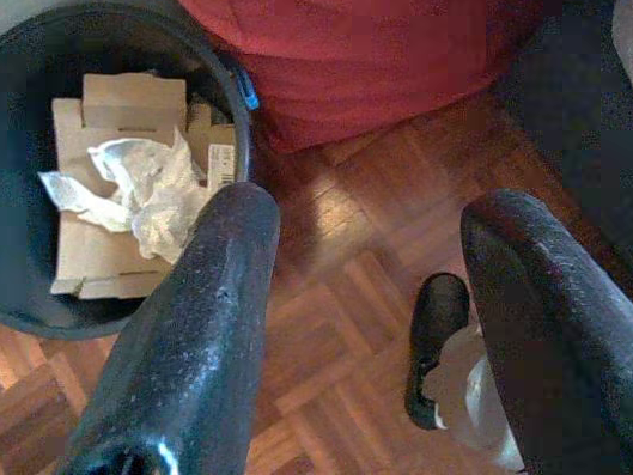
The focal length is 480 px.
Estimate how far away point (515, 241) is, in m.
0.079
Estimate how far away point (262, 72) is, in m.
0.471
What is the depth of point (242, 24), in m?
0.389
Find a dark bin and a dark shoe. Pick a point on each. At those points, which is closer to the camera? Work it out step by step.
Dark bin: at (23, 188), depth: about 51.9 cm
Dark shoe: at (436, 327), depth: about 61.7 cm
Compare the depths: 51.9 < 61.7
Closer: dark bin
